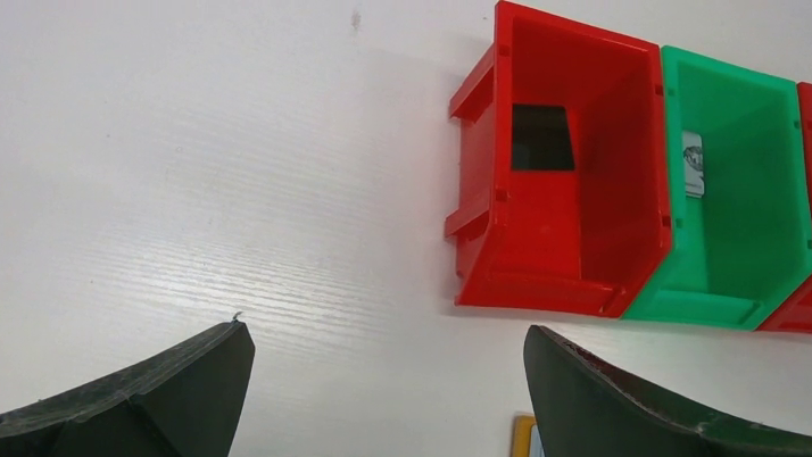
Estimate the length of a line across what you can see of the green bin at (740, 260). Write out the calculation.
Actual size ≈ 18.2 cm
Edges: (715, 325), (751, 70)
Size in the image = √((751 − 715)² + (325 − 70)²) = 258 px
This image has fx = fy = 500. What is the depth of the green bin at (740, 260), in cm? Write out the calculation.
Distance = focal length × actual size ÷ size in the image = 500 × 18.2 ÷ 258 = 35.3 cm
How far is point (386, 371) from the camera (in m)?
0.32
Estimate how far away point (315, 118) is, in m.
0.33
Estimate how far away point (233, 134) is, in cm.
31.2
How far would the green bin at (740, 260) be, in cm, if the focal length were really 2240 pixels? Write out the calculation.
Distance = focal length × actual size ÷ size in the image = 2240 × 18.2 ÷ 258 = 158.0 cm
